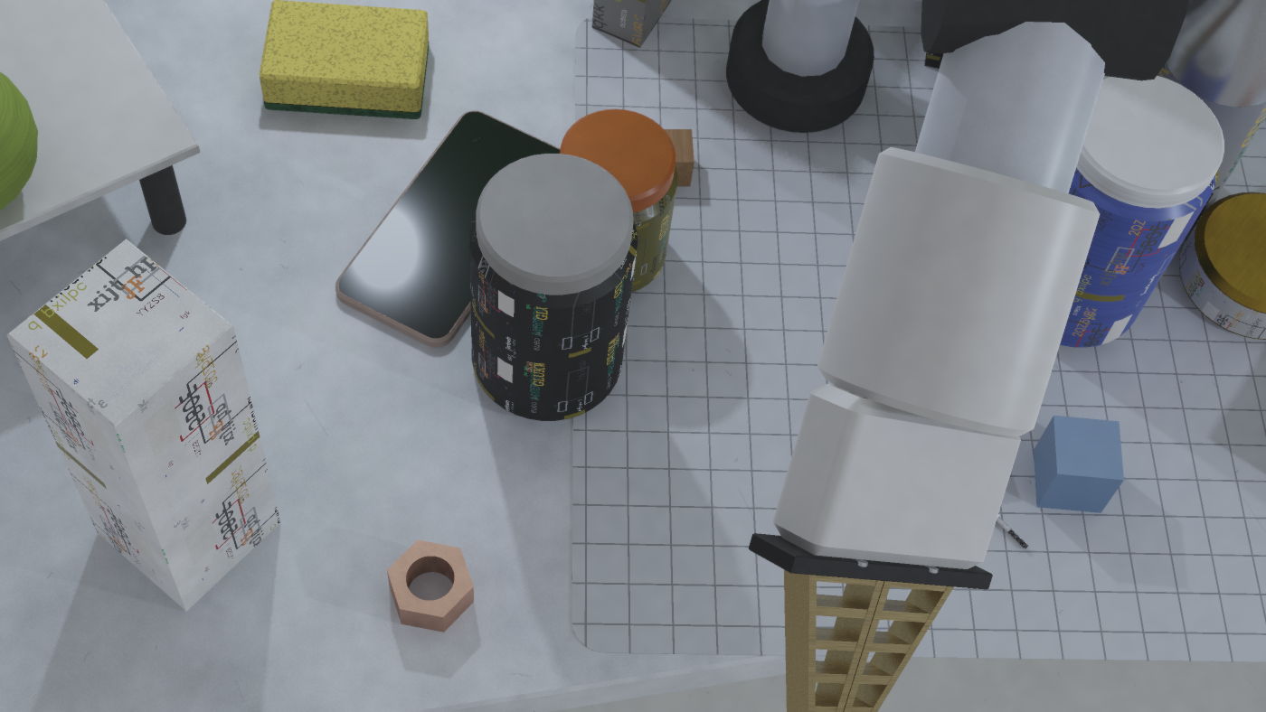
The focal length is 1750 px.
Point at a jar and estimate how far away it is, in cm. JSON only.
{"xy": [1138, 197], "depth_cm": 87.8}
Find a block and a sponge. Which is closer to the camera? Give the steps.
Block: at (1078, 463), depth ≈ 91.8 cm
Sponge: at (344, 60), depth ≈ 103.1 cm
Compare the depths: 91.8 < 103.1
Answer: block
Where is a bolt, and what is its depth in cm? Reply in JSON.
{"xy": [1011, 532], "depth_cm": 93.6}
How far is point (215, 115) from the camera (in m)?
1.044
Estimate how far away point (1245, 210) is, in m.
1.017
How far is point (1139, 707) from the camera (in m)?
1.553
